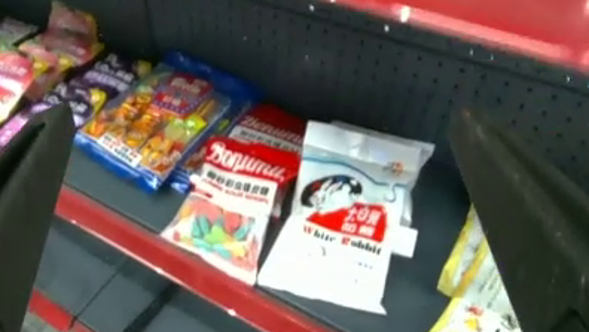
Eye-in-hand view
Operator: i need the depth for the point at <191, 2>
Answer in cm.
Robot: Relative to the camera, the point at <191, 2> sits at a depth of 71.5 cm.
Operator: depth from camera for the point at <290, 166>
Answer in cm.
Robot: The point at <290, 166> is at a depth of 63.0 cm.
Operator: Along the viewing direction, how far away is the point at <577, 32> in cm?
Robot: Along the camera's viewing axis, the point at <577, 32> is 22.2 cm out.
